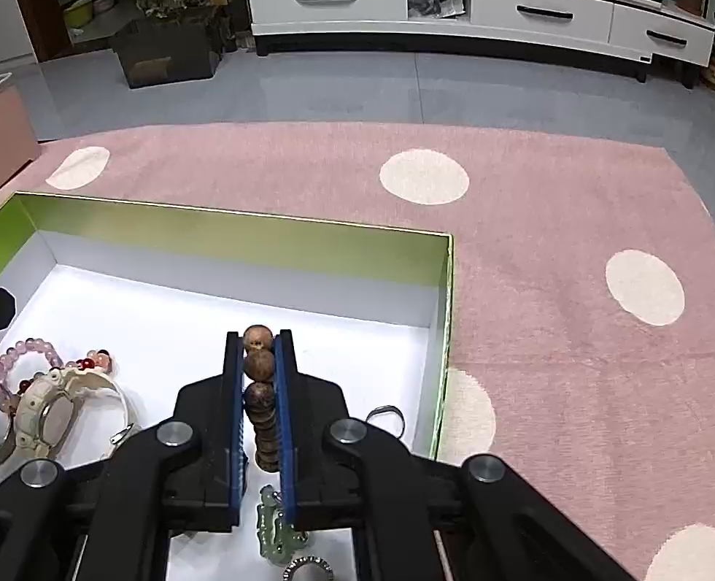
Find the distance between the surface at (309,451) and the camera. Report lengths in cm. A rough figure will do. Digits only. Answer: 8
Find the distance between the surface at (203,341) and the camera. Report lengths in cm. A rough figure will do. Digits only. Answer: 25
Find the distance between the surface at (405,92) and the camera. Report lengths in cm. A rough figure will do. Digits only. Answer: 138
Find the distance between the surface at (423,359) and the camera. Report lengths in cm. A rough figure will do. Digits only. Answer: 24
